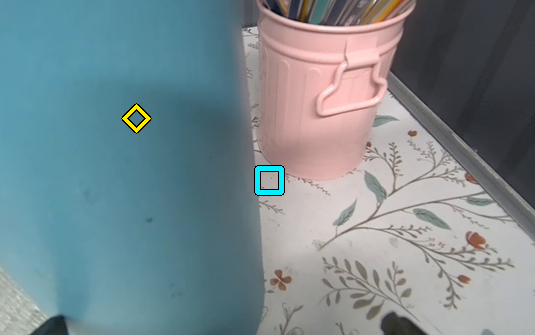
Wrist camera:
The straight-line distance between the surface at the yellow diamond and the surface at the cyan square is twenty centimetres.
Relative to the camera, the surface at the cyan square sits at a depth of twenty-five centimetres.
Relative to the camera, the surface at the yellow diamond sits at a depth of five centimetres.
